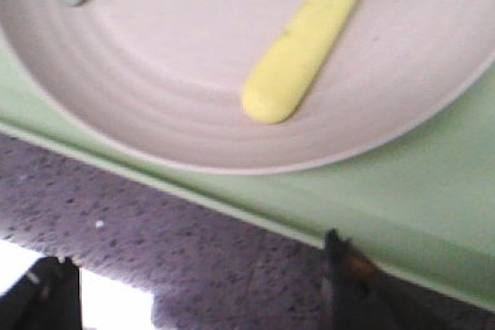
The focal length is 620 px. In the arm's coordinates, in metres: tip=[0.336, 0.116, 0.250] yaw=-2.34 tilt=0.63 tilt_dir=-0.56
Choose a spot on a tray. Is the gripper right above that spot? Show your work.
Tray: at (472, 205)
Where the gripper would land: (250, 291)
Error right in the picture ~ 0.085 m
Error up in the picture ~ 0.030 m
Picture right, in the arm's axes = (cos(yaw), sin(yaw)) = (cos(-2.34), sin(-2.34)) = (-0.696, -0.718)
Picture up, in the arm's axes = (-sin(yaw), cos(yaw)) = (0.718, -0.696)
Move = error right * picture right + error up * picture up = 0.085 * (-0.696, -0.718) + 0.030 * (0.718, -0.696) = (-0.038, -0.082) m
Target = tip + move = (0.336, 0.116) + (-0.038, -0.082) = (0.298, 0.034) m
Length of the move = sqrt((-0.038)**2 + (-0.082)**2) = 0.090 m
Lined up (within 0.02 m)? 0.090 >= 0.02, so no
